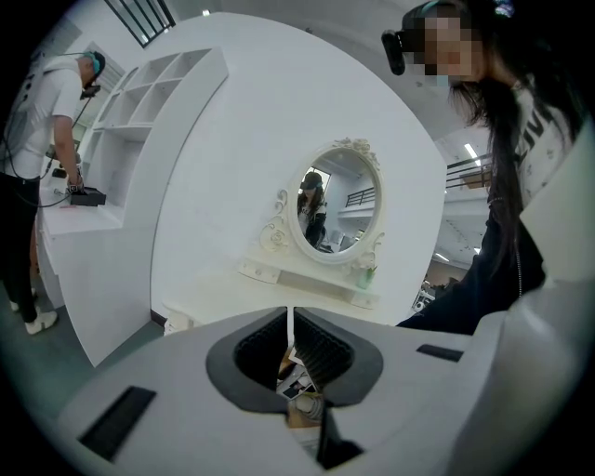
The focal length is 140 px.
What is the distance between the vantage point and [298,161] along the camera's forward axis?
64.8cm

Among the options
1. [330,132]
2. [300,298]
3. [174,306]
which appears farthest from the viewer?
[330,132]

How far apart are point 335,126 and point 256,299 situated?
908mm

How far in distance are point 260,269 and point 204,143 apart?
75.9cm

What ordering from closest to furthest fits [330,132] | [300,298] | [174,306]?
[174,306] → [300,298] → [330,132]

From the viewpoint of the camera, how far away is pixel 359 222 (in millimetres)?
730

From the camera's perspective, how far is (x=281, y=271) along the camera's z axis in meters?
0.594

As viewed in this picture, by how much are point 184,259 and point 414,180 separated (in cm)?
150.5

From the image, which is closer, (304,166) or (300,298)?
(300,298)

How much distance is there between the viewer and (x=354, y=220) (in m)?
0.727

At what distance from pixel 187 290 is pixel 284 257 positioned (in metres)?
0.435

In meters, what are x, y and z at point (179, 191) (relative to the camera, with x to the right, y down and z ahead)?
(-0.660, -0.265, 0.648)

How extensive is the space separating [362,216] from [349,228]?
0.339ft

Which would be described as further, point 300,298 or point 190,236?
point 190,236

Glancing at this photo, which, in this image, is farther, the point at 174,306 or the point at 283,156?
the point at 283,156

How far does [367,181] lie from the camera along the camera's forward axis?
0.705 m

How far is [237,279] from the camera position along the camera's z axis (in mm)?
518

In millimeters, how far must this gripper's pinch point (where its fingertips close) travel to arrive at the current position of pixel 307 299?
507

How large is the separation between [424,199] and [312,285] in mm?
950

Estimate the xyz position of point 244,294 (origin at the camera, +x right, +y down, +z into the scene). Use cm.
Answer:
(-17.4, 19.6, 44.7)

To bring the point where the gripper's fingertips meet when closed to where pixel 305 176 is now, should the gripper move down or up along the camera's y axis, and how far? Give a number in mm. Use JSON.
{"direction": "up", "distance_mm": 356}

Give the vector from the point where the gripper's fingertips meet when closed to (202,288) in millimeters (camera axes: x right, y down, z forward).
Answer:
(-297, 106, 265)

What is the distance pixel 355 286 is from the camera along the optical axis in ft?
2.176

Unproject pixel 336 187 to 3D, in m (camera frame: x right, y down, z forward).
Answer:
(0.213, -0.264, 0.702)

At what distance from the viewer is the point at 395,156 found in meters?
0.687

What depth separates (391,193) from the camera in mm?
705

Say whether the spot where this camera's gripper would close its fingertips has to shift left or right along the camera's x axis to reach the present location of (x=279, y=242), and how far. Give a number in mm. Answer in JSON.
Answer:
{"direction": "left", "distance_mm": 86}
